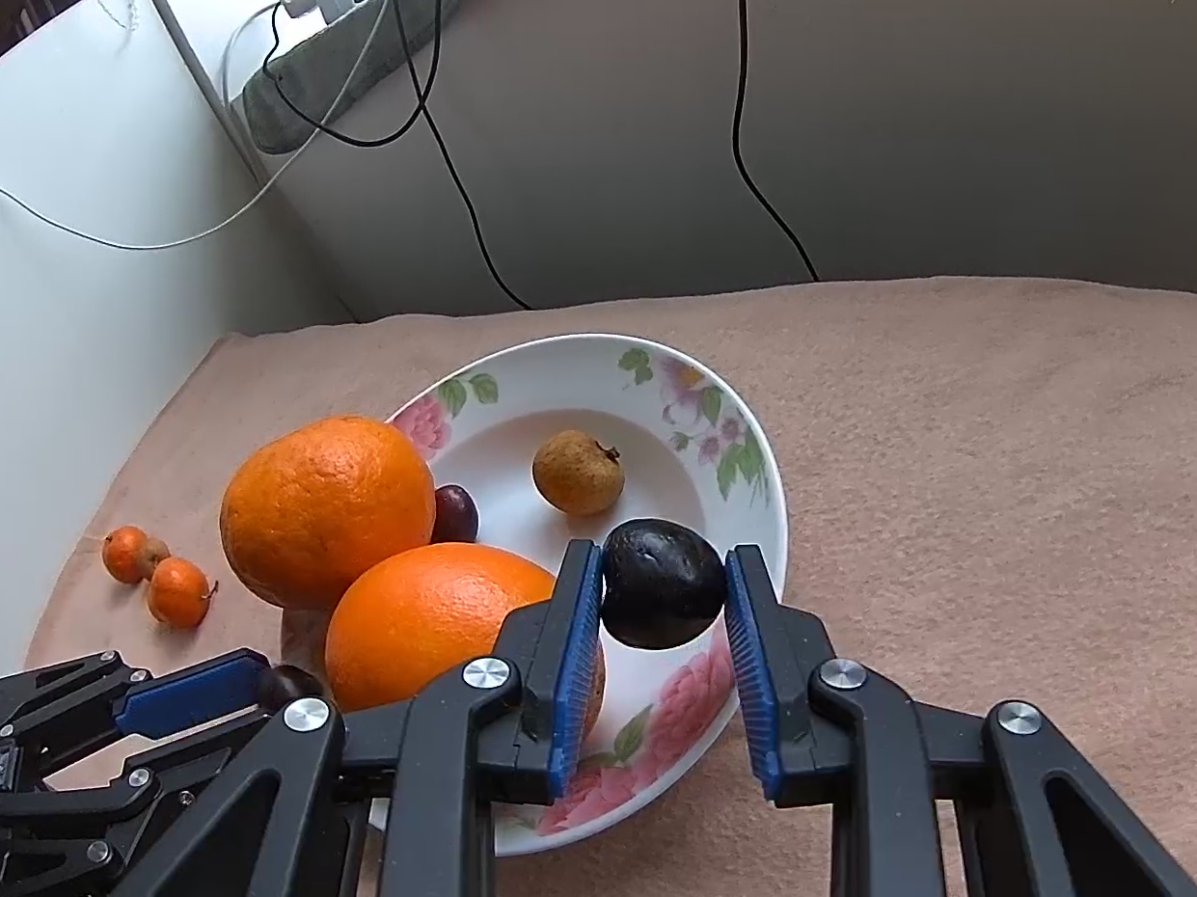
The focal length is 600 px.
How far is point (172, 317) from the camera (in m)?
0.410
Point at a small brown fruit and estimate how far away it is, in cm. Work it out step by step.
Location: (579, 473)
Edge pixels: (536, 451), (618, 497)
Size in the image = √((618 - 536)² + (497 - 451)²) = 94 px
True size ≈ 3.1 cm
Depth = focal length × true size / size in the image = 600 × 3.1 / 94 = 19.8 cm
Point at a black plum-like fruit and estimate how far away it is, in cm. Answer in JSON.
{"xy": [664, 598], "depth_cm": 11.0}
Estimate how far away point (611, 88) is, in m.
0.329
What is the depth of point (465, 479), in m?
0.220
